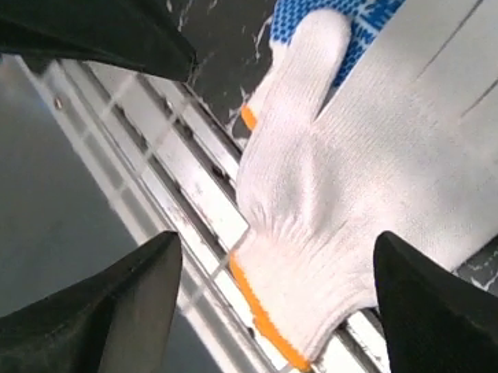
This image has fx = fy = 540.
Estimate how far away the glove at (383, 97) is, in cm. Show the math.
True span ≈ 13.9 cm
Opposite edges: (319, 11), (490, 238)
Span in the image = √((490 - 319)² + (238 - 11)²) = 284 px
Distance = focal length × true span / span in the image = 540 × 13.9 / 284 = 26.4 cm
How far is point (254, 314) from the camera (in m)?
0.296
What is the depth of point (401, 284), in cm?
11.3
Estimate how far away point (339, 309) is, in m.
0.276
